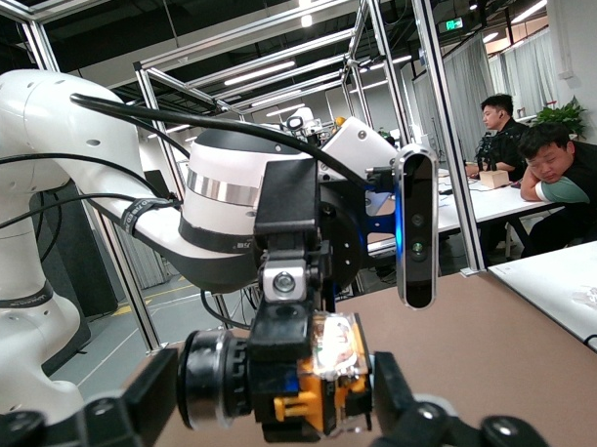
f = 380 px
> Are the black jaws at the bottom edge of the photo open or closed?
They are open.
> Estimate the real-world distance between the spot at pixel (590, 191) and the spot at (312, 376).
I get 2025 mm.
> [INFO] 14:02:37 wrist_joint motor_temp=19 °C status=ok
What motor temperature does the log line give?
The log line gives a motor temperature of 19 °C.
> Which of these is closer to the viewer: the spot at pixel (392, 386) or the spot at pixel (36, 329)?
That would be the spot at pixel (392, 386).
> If you stretched a string from the spot at pixel (453, 278) straight to the spot at pixel (152, 377), how long would it be?
My estimate is 1205 mm.
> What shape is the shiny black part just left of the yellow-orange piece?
Round, like a short cylinder.
> Which is further into the scene, the spot at pixel (13, 193) or the spot at (312, 376)?
Probably the spot at pixel (13, 193).
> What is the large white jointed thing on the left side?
It is a robot arm.
